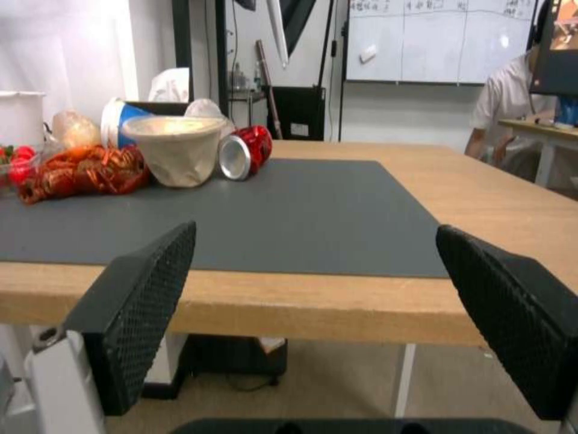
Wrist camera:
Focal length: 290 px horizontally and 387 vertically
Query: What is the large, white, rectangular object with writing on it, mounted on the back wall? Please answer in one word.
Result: Whiteboard
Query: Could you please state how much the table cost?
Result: The price of the table cannot be determined from the photo.
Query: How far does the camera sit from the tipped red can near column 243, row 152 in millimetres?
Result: approximately 452 mm
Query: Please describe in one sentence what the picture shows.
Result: The picture shows a wooden table with a dark grey mat, on which various items including a pale bowl and a red can are gathered toward the left, viewed between two black gripper fingers in an indoor room with a person in the background.
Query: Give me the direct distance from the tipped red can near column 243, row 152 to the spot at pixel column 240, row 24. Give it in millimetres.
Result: approximately 2485 mm
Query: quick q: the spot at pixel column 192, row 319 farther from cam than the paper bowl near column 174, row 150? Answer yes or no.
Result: no
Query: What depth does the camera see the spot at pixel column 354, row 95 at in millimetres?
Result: approximately 2797 mm
